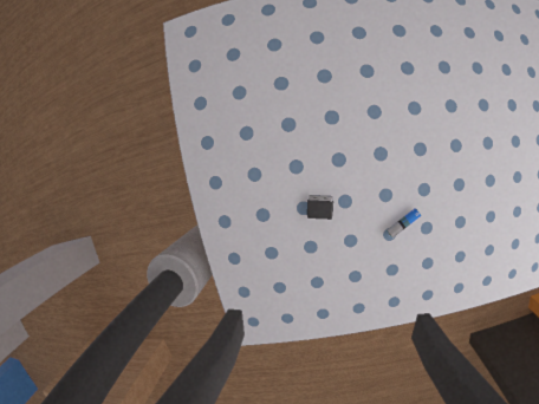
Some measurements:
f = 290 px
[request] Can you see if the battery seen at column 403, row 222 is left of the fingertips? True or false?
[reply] false
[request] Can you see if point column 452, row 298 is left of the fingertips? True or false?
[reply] false
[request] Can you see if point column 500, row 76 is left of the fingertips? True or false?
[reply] false
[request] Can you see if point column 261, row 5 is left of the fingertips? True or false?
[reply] true
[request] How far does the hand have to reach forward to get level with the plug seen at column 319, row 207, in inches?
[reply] 10.3 in
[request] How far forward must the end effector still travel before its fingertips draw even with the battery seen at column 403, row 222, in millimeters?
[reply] 259 mm
